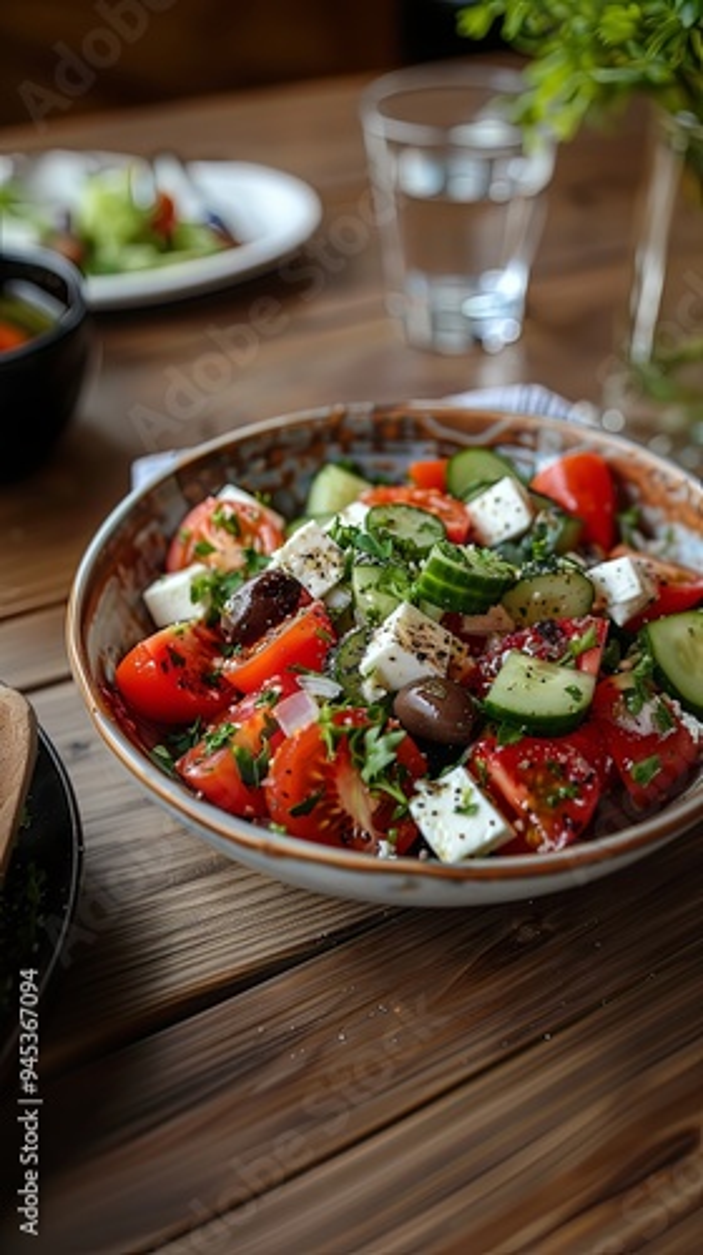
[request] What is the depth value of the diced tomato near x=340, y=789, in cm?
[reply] 61.5cm
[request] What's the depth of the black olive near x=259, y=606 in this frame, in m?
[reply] 0.670m
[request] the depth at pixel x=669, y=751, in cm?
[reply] 63.7cm
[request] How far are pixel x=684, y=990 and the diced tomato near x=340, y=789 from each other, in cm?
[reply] 13.0cm
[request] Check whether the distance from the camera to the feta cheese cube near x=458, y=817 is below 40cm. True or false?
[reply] false
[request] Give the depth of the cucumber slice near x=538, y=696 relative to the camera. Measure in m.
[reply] 0.629m
